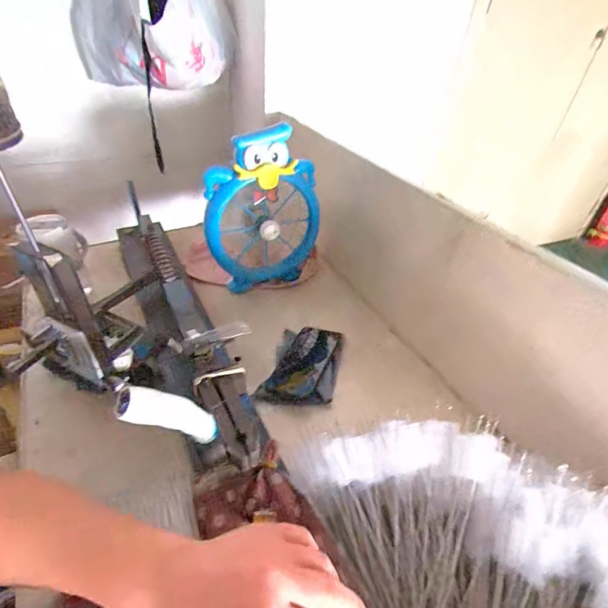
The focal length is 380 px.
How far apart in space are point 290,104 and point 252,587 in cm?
111.6

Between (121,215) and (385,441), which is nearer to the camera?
(385,441)

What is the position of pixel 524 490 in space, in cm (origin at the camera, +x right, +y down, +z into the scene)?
(20.6, 17.5, 35.4)

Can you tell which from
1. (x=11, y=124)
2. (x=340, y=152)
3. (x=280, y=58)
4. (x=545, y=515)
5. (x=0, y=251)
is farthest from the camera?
(x=0, y=251)

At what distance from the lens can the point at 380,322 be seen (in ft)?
2.188

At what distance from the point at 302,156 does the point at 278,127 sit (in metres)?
0.064

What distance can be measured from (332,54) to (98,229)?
86.7 cm

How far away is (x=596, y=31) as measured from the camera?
60.86 inches

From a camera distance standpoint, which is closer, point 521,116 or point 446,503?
point 446,503

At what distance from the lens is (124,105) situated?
1.151 metres

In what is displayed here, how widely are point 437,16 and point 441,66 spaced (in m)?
0.162

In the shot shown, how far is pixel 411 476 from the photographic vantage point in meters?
0.383

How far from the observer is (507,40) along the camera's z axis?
54.20 inches

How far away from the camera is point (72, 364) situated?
53.3 centimetres

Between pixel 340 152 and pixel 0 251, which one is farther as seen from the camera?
pixel 0 251

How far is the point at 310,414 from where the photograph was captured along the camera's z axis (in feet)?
1.921

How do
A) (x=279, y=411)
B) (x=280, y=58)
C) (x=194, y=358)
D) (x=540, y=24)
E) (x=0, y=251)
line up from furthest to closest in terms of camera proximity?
(x=540, y=24)
(x=0, y=251)
(x=280, y=58)
(x=279, y=411)
(x=194, y=358)

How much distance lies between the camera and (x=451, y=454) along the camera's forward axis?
0.377 metres

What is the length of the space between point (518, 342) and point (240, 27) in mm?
877

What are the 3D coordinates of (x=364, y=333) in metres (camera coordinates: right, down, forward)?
(0.109, 0.053, 0.682)

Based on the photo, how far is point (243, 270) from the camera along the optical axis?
805mm

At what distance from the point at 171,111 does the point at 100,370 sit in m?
0.912

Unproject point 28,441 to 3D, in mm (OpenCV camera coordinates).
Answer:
(-415, 207, 570)
